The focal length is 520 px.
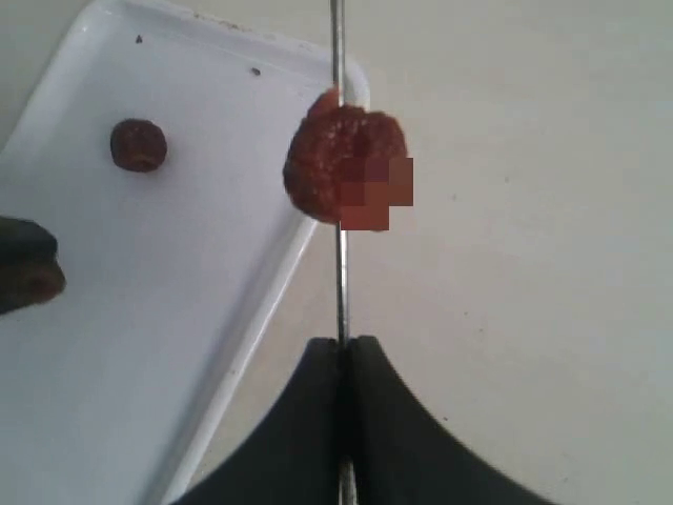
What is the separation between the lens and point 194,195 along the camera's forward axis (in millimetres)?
247

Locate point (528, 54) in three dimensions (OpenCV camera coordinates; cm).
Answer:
(7.8, -7.2, 21.0)

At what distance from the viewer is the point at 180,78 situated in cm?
26.8

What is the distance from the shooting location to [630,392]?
171mm

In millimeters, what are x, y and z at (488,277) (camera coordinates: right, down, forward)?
(57, 17, 194)

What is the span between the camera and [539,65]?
0.207 metres

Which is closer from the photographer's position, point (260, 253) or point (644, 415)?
point (644, 415)

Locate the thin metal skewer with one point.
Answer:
[339, 42]

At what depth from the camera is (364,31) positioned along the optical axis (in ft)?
0.785

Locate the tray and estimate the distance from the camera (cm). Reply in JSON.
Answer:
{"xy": [158, 317], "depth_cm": 23.8}

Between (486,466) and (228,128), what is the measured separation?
211mm

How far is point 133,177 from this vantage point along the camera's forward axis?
0.861ft

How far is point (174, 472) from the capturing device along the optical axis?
0.704ft

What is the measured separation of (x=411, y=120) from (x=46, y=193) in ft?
0.648

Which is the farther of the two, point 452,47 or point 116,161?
point 116,161

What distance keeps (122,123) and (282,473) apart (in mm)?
216

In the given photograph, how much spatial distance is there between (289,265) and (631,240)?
12.6cm

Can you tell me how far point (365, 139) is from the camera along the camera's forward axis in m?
0.102

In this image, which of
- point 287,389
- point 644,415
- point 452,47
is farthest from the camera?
point 452,47
